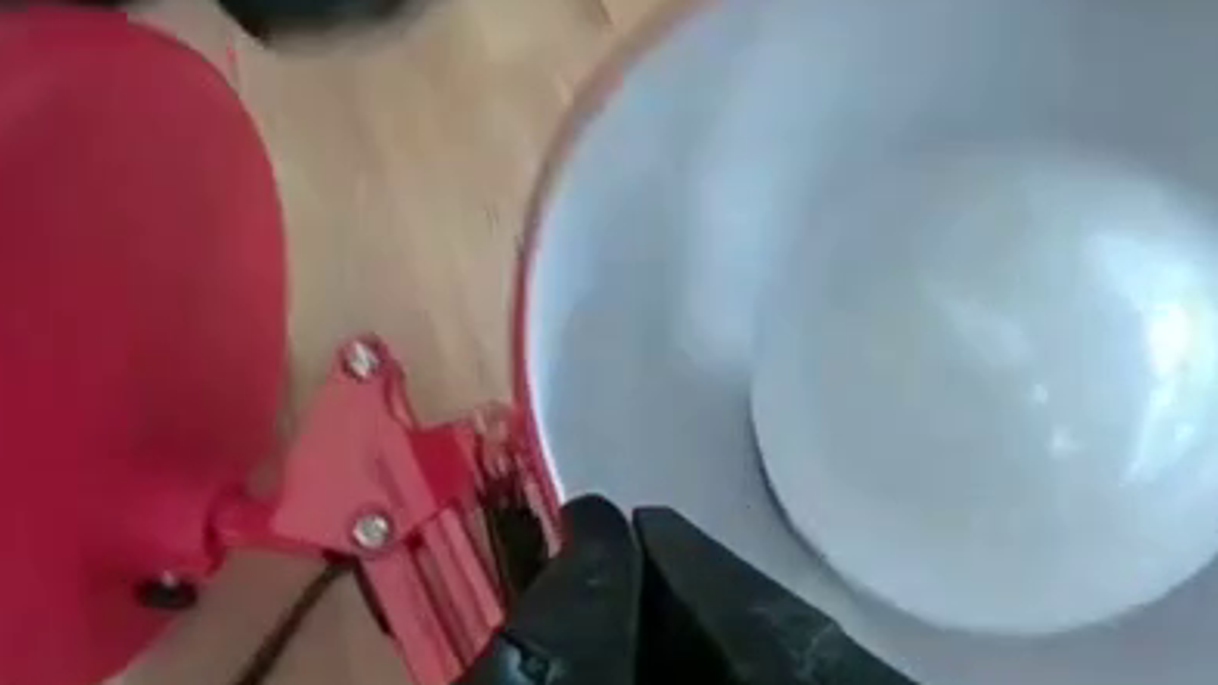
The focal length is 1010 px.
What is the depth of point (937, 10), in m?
0.14
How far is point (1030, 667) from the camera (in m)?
0.12
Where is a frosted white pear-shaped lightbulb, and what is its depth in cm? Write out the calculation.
Position in the image: (1024, 376)
Edge pixels: (1019, 153), (1019, 633)
Size in the image = 633 - 153 = 480 px
Actual size: about 6.2 cm
Depth = focal length * actual size / size in the image = 1010 * 6.2 / 480 = 13.0 cm
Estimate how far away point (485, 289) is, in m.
0.30
